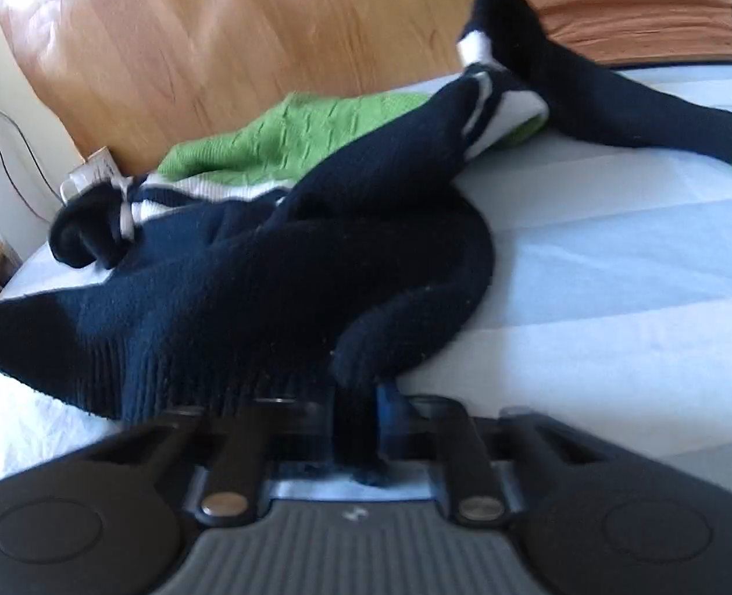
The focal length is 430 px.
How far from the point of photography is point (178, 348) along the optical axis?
0.15 m

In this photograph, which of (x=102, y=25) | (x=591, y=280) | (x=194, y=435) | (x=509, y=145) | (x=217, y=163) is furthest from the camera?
(x=102, y=25)

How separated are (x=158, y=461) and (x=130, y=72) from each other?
2.137 ft

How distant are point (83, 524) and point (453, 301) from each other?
14.9 centimetres

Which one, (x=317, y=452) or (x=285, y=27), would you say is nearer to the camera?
(x=317, y=452)

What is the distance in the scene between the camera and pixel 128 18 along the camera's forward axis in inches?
17.58

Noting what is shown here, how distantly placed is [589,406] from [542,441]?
76 millimetres

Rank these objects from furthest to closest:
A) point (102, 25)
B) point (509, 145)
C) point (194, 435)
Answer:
point (102, 25), point (509, 145), point (194, 435)

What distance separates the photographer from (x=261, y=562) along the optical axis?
0.05m

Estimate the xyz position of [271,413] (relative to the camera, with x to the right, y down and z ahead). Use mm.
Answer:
(-21, 25, 91)

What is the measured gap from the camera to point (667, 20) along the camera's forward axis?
0.33 m

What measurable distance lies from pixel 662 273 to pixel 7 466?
1.370 ft

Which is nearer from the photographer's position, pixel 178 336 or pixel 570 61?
pixel 178 336

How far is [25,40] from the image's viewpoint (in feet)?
1.49

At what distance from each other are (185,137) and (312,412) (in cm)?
61.9

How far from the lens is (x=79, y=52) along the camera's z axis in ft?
1.58

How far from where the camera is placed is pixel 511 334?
0.17 meters

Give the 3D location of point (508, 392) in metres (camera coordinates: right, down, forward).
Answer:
(0.053, 0.036, 0.152)

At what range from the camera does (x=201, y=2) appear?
437 millimetres

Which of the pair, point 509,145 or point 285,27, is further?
point 285,27

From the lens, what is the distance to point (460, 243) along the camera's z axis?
7.49 inches

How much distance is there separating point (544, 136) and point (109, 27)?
0.60 meters

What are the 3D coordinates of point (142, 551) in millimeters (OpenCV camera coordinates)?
(-29, 33, 44)
